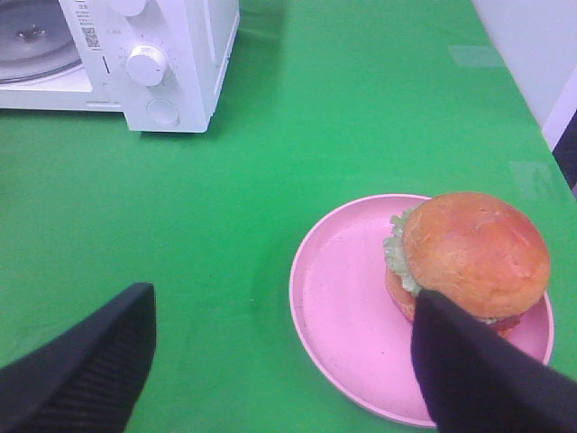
Write the position of the round button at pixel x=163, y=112 relative to the camera as x, y, z, in mm, using the axes x right, y down, z forward. Answer: -139, -97, 501
Measured from the camera, what are the coordinates of the white dial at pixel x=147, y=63 along x right, y down, z forward? Please use mm. Answer: -136, -132, 438
Locate the burger in 3D relative to the camera. Output x, y, z in mm, where the axes are x right, y down, z forward. Answer: 118, 31, 303
